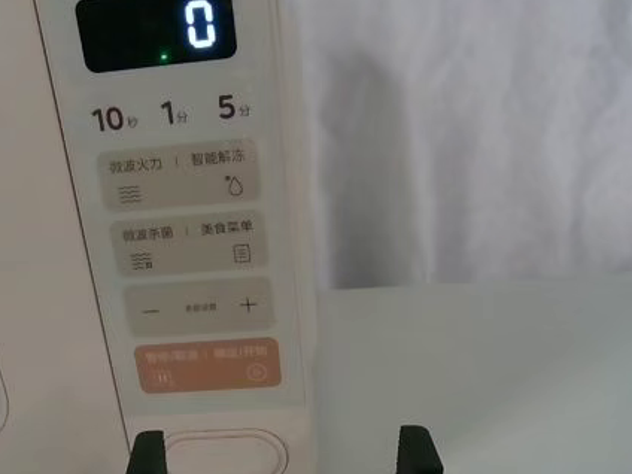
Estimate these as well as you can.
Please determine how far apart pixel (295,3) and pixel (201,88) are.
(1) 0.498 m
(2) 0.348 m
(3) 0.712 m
2
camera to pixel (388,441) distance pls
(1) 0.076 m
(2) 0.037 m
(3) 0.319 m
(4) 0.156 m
3
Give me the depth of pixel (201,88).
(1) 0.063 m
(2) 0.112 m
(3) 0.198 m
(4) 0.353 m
3
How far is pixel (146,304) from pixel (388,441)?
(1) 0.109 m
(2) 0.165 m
2
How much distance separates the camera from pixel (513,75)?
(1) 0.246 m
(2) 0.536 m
2
